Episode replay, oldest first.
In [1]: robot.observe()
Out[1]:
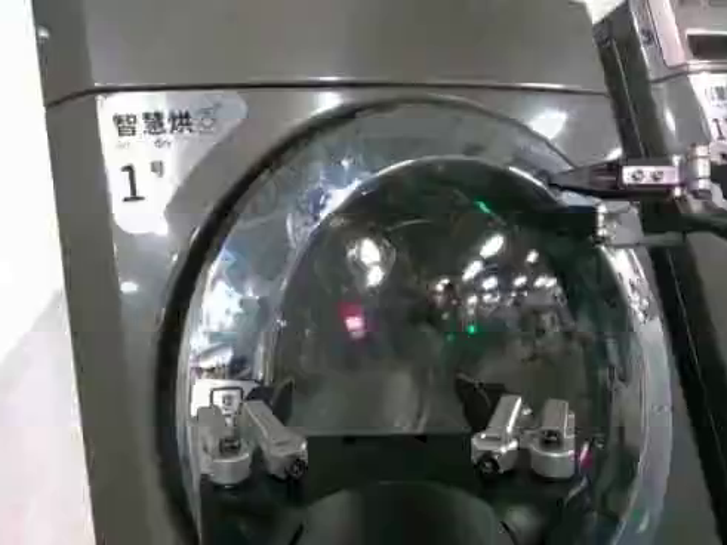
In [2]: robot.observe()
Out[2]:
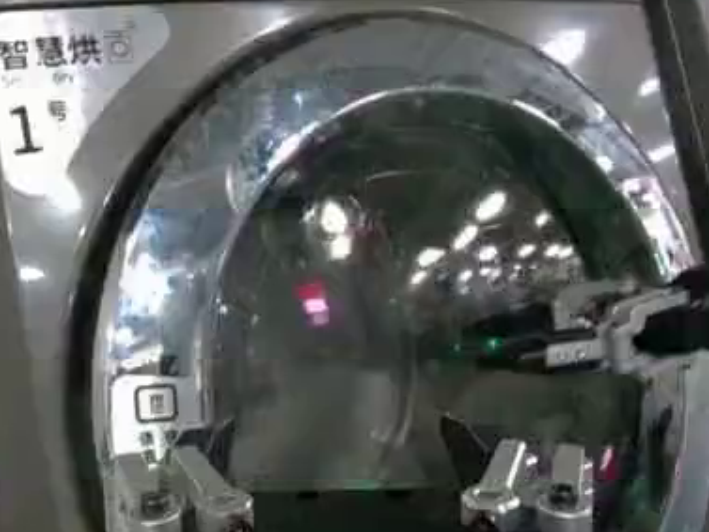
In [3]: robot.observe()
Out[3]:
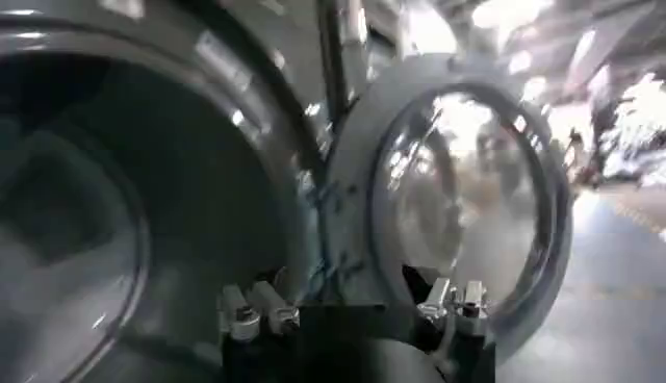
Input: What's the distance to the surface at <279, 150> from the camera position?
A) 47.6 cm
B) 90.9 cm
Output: A
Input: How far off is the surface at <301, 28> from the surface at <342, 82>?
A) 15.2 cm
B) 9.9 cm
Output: A
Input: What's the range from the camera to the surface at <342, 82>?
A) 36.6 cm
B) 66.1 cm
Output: B
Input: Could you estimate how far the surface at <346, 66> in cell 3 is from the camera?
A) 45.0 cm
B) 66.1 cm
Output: B
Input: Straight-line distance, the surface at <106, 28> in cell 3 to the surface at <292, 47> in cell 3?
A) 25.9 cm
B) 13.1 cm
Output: A
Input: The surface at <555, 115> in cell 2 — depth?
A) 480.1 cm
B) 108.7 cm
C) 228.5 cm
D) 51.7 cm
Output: D
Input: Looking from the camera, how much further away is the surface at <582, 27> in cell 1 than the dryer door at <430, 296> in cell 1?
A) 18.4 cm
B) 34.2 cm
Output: A
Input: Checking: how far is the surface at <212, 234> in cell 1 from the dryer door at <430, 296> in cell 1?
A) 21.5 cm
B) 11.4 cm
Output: A
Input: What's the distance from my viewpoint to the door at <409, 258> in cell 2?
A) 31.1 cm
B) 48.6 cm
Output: B
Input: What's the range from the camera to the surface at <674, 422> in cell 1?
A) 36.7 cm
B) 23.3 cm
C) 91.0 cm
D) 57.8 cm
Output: D
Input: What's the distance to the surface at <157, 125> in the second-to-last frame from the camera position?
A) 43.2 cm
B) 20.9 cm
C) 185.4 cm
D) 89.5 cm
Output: A
